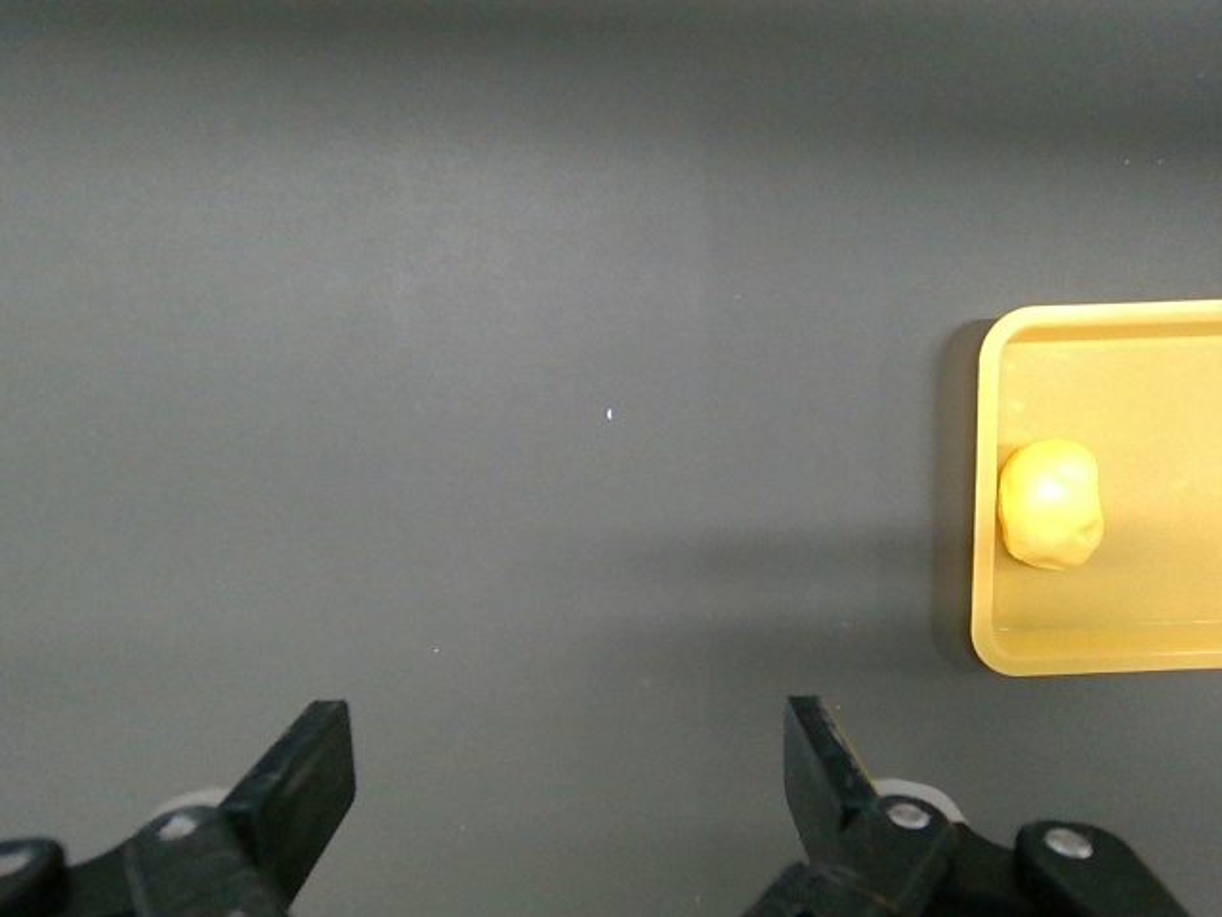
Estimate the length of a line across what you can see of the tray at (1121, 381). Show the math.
Physical size ~ 26.4 cm
Opposite edges: (1096, 306), (1096, 671)
Size in the image = 671 - 306 = 365 px
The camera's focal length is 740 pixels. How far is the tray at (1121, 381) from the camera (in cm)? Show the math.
Depth = focal length * physical size / size in the image = 740 * 26.4 / 365 = 53.5 cm
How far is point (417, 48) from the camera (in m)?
0.503
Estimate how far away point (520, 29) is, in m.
0.502
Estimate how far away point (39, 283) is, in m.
0.519
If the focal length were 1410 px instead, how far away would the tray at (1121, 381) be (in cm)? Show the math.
Depth = focal length * physical size / size in the image = 1410 * 26.4 / 365 = 102.0 cm
